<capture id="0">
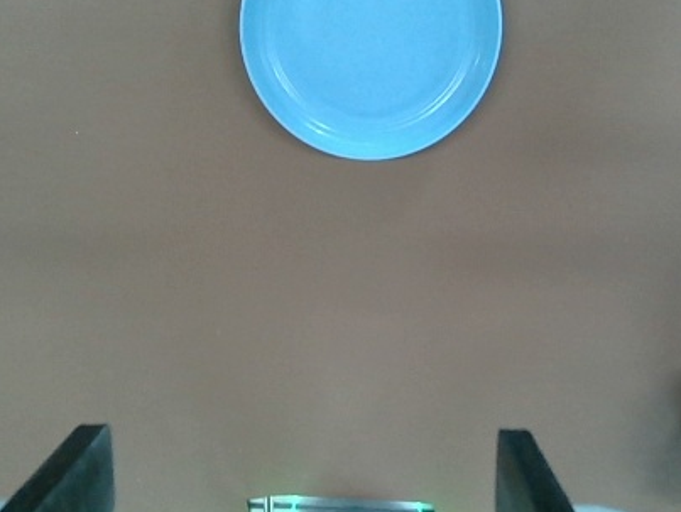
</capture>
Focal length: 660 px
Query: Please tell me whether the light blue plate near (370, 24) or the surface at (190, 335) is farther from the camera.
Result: the surface at (190, 335)
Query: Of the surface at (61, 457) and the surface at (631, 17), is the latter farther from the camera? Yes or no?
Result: yes
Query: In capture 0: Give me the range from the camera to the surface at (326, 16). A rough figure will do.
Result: 50 centimetres
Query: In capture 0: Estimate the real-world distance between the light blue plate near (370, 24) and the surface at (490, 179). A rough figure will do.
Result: 16 centimetres
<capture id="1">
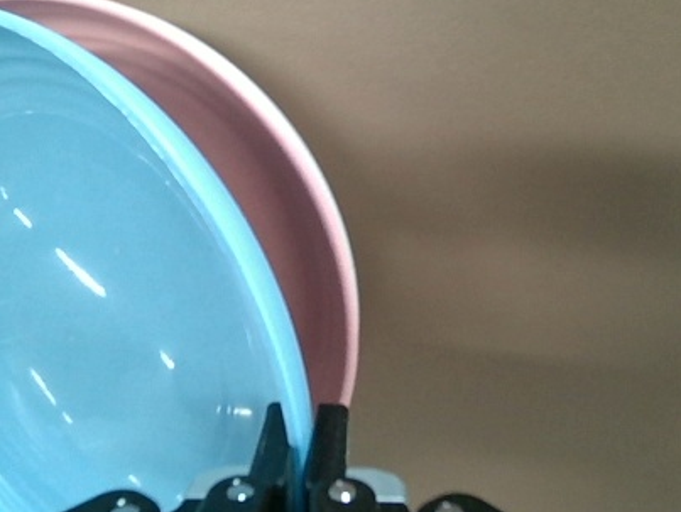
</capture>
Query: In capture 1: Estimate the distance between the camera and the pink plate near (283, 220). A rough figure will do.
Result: 22 centimetres
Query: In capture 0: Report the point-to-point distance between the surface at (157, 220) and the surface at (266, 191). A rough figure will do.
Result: 10 centimetres
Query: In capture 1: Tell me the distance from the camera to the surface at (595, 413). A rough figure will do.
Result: 23 centimetres
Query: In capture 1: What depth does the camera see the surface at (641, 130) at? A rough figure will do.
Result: 20 centimetres
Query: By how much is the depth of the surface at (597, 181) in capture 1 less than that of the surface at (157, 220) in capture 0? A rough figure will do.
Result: 37 centimetres
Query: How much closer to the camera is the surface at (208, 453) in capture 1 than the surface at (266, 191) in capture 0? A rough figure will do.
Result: 38 centimetres
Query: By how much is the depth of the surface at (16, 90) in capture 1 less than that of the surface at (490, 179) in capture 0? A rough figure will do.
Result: 38 centimetres
